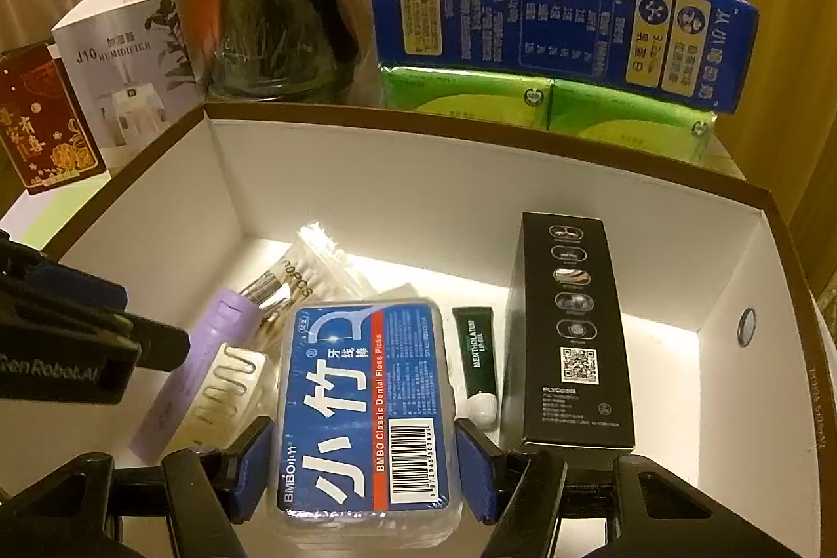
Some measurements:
The real width of the floss pick box is roughly 49 mm.
The distance of the paper clips @ (227, 382) from the black carton @ (567, 336) is about 156 mm.
Of the paper clips and the floss pick box, the shallower in depth is the floss pick box.
distance from the floss pick box @ (371, 421) to the small green lip balm tube @ (476, 362) is roughly 144 mm
Of the small green lip balm tube and the black carton, the more distant from the viewpoint is the small green lip balm tube.
